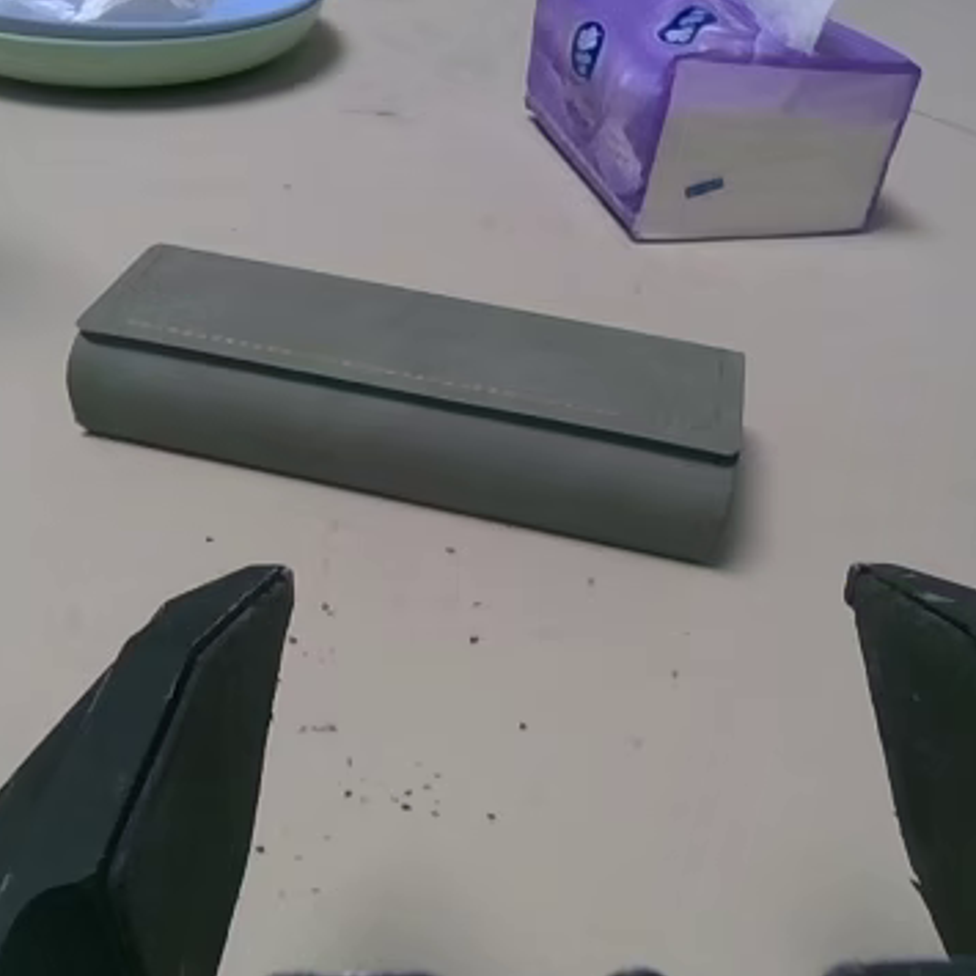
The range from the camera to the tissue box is 353 mm.
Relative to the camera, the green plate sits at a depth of 412 mm.
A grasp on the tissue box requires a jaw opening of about 81 mm.
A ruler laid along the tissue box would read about 143 mm.
